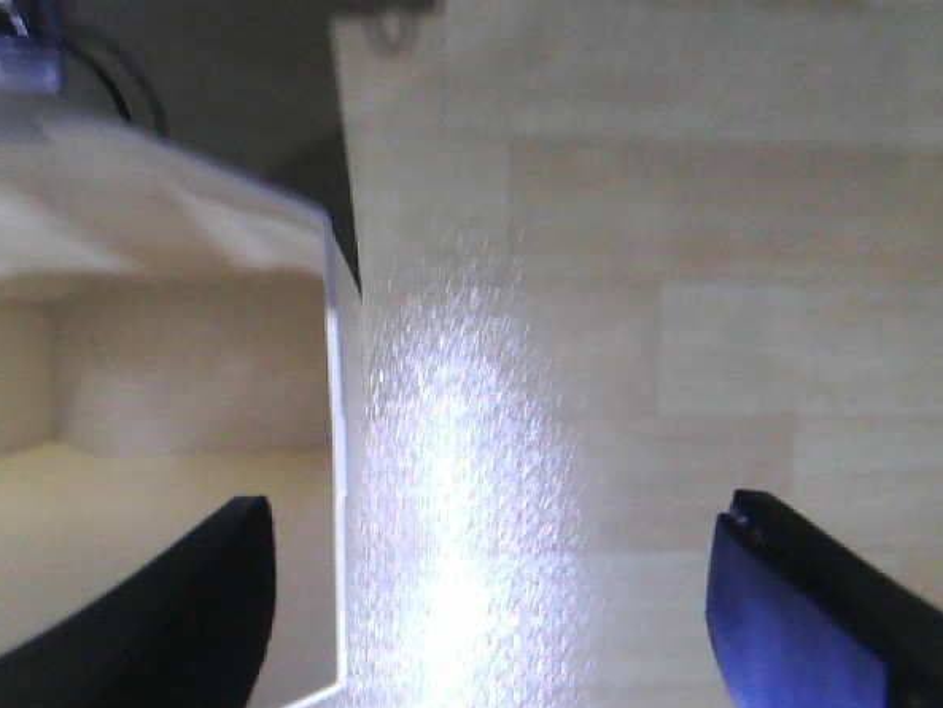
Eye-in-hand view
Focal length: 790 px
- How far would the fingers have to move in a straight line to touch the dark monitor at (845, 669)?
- 53mm
